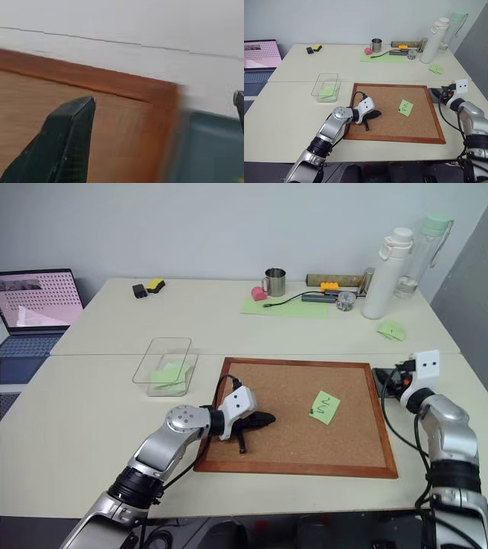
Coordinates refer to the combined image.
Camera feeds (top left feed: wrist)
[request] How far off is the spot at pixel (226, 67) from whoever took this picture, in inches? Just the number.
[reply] 8.4
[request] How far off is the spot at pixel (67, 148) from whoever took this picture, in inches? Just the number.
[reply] 2.8
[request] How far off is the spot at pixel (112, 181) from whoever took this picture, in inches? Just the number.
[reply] 5.7
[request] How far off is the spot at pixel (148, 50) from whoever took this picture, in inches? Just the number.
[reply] 8.9
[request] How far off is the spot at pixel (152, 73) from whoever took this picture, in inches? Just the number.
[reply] 8.2
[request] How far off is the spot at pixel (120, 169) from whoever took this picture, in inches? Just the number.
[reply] 5.8
